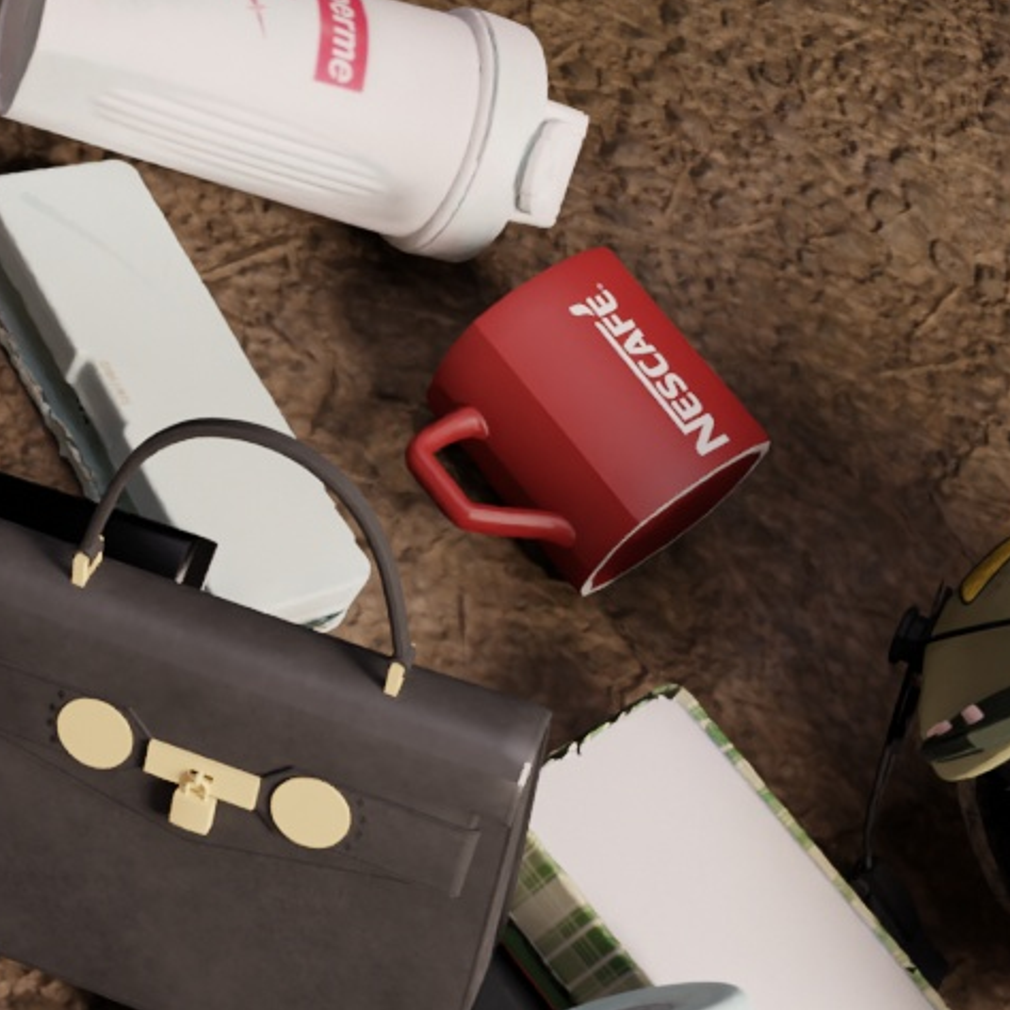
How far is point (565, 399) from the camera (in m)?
0.69
